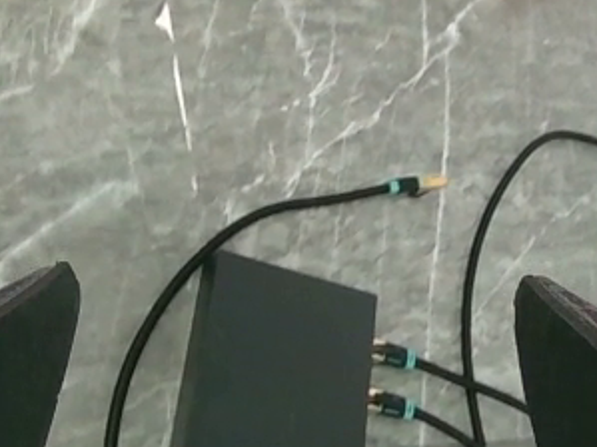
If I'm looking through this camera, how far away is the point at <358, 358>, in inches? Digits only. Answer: 17.1
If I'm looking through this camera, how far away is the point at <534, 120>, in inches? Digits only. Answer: 23.8
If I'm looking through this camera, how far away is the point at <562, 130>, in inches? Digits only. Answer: 24.1
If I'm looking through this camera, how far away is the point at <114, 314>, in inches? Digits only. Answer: 16.0
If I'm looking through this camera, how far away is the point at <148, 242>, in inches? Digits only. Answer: 16.8
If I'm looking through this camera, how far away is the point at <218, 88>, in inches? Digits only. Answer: 18.8
